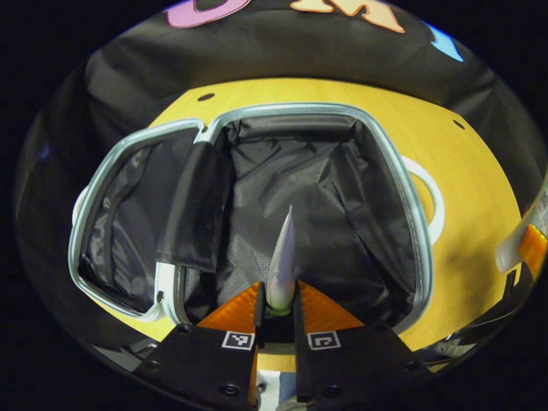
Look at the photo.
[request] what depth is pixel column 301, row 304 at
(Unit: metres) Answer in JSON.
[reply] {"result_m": 0.10}
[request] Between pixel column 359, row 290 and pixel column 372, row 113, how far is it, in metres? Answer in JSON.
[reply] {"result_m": 0.43}
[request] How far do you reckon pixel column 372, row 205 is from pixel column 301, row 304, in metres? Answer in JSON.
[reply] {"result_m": 0.16}
